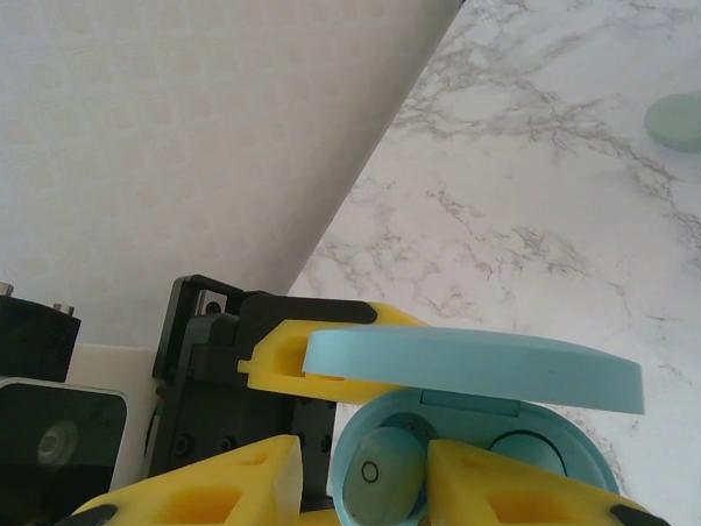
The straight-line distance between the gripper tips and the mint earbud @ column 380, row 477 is 6mm.
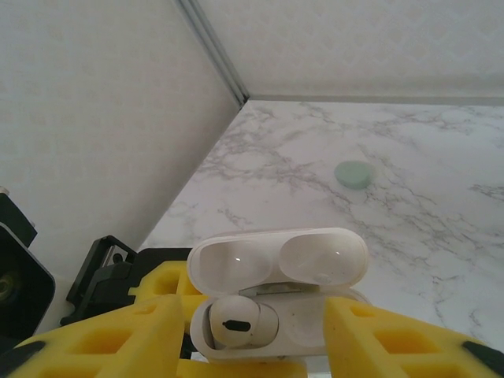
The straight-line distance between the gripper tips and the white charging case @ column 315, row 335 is 24mm.
